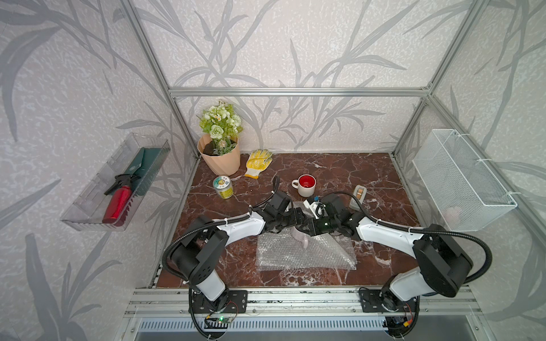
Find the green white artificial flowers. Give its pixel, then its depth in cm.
(223, 127), 96.7 cm
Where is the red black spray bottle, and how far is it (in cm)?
(120, 194), 61.2 cm
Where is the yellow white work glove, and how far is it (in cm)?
(258, 160), 116.2 cm
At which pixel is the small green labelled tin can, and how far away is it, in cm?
(222, 183), 98.9 cm
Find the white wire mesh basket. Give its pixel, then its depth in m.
(474, 196), 0.615 m
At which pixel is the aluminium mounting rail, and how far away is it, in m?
(143, 302), 0.765 m
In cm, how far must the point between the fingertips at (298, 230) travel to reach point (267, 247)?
15.2
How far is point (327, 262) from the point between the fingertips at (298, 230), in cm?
17.1
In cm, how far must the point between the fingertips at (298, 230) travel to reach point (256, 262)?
21.2
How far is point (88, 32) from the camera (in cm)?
59.7
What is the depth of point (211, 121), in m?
0.93
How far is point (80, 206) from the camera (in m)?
0.57
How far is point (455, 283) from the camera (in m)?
0.43
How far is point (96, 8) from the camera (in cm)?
62.1
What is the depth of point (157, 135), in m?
0.92
